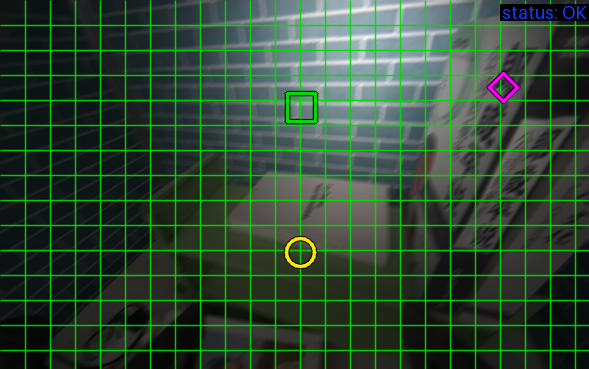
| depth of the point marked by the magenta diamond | 15.6 cm |
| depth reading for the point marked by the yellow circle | 33.9 cm |
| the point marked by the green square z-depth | 54.5 cm |
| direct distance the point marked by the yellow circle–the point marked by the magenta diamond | 28.9 cm |
